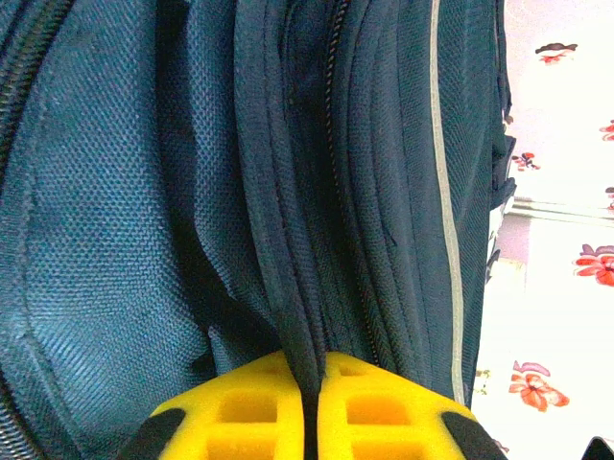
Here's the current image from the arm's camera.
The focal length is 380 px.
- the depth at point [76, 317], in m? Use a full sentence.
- The camera sees point [76, 317] at a depth of 0.065 m.
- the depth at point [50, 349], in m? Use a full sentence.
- The camera sees point [50, 349] at a depth of 0.066 m.
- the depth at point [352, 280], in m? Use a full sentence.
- The camera sees point [352, 280] at a depth of 0.083 m.
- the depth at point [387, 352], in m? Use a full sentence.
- The camera sees point [387, 352] at a depth of 0.086 m.
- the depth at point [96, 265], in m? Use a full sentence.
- The camera sees point [96, 265] at a depth of 0.062 m.
